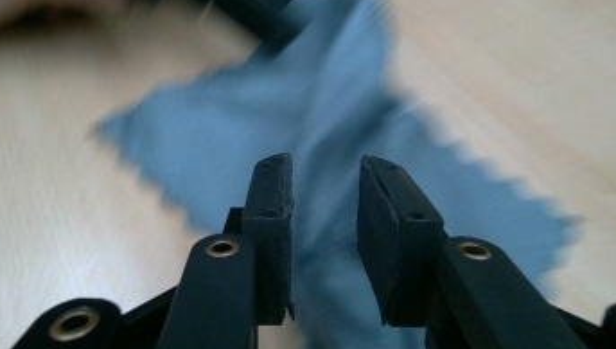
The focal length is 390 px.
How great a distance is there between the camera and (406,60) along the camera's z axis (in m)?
0.197

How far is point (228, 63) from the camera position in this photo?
18.5 centimetres

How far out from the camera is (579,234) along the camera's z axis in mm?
151

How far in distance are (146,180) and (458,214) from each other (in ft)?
0.392

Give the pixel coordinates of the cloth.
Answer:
(273,123)

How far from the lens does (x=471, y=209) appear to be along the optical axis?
0.497ft

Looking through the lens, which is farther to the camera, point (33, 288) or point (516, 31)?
point (516, 31)

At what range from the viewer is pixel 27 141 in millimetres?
152

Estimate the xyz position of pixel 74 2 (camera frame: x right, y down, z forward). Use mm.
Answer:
(-113, -83, 185)

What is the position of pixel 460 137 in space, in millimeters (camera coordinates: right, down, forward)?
(66, -16, 172)

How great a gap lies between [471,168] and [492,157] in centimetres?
1.3

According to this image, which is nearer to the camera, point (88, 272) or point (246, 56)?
point (88, 272)

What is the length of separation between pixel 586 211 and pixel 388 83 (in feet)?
0.316

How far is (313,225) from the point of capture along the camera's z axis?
0.429ft

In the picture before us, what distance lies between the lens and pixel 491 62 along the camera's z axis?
201 millimetres

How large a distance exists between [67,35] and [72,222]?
105 millimetres

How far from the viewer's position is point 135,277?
5.00 inches

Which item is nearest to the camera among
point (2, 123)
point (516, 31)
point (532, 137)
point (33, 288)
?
point (33, 288)
